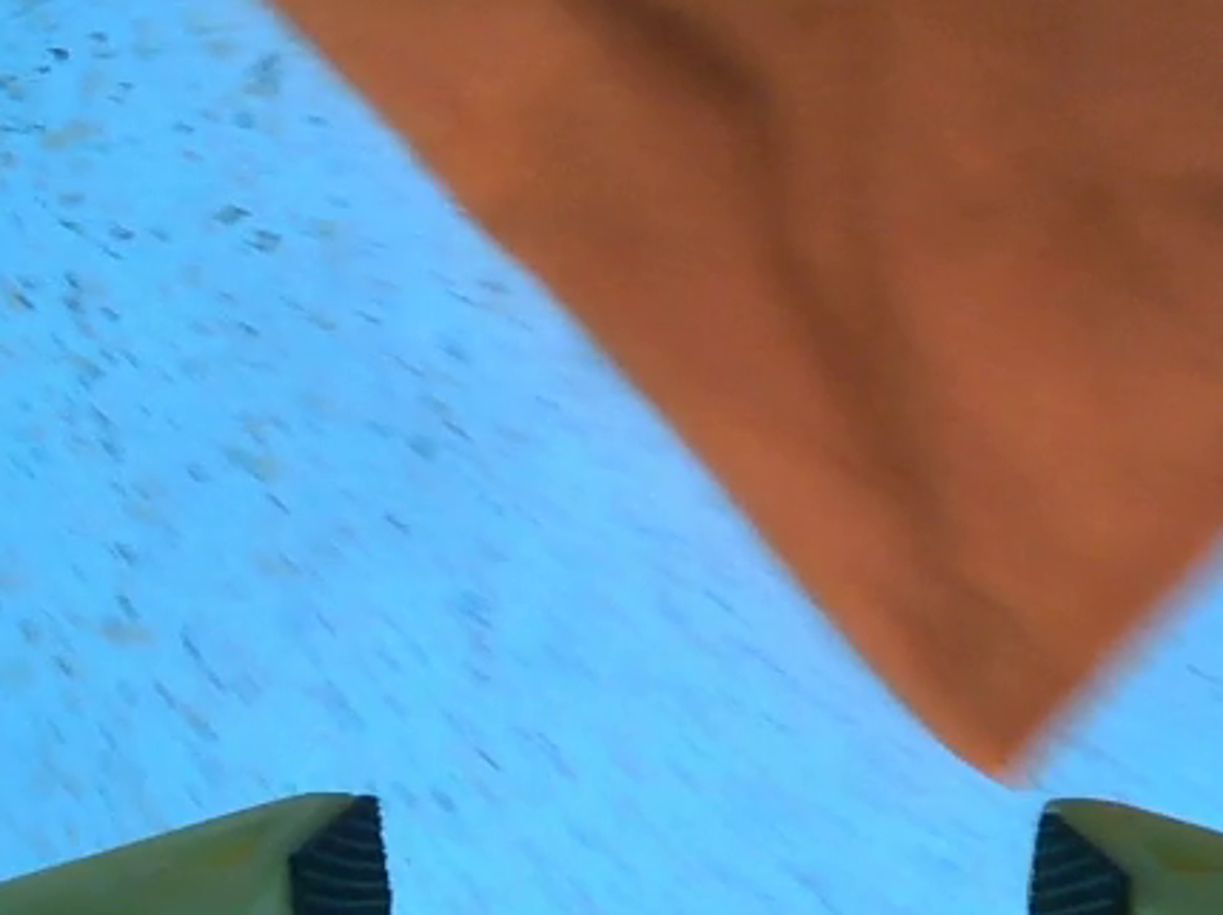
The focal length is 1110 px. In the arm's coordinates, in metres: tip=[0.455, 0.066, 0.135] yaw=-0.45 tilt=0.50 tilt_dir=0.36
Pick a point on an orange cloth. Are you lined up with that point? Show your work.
Orange cloth: pixel (999, 135)
Where the gripper would land: (471, 551)
Gap right in the picture ≈ 0.102 m
Gap up in the picture ≈ 0.080 m
Picture right, in the arm's axes = (cos(yaw), sin(yaw)) = (cos(-0.45), sin(-0.45)) = (0.900, -0.435)
Picture up, in the arm's axes = (-sin(yaw), cos(yaw)) = (0.435, 0.900)
Move = gap right * picture right + gap up * picture up = 0.102 * (0.900, -0.435) + 0.080 * (0.435, 0.900) = (0.127, 0.028) m
Goal = tip + move = (0.455, 0.066) + (0.127, 0.028) = (0.582, 0.094) m
Length of the move = sqrt(0.127^2 + 0.028^2) = 0.130 m
Lined up (within 0.02 m)? 0.130 >= 0.02, so no
